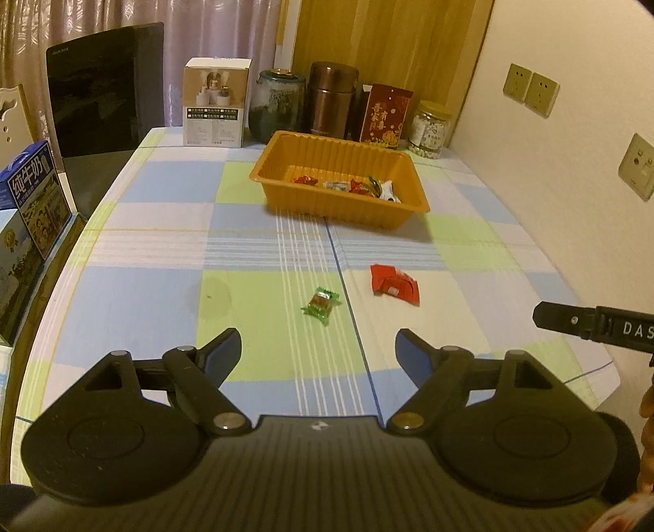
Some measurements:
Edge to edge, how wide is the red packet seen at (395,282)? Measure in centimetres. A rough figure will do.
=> Somewhere near 3 cm.
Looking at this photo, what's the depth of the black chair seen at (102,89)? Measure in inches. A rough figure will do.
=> Around 23 in.
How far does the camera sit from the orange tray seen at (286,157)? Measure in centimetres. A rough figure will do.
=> Close to 59 cm.
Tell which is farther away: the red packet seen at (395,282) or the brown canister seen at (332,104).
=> The brown canister sits farther back.
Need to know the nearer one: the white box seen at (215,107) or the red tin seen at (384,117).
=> the white box
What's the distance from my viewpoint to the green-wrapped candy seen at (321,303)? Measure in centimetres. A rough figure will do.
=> I'd say 35 cm.
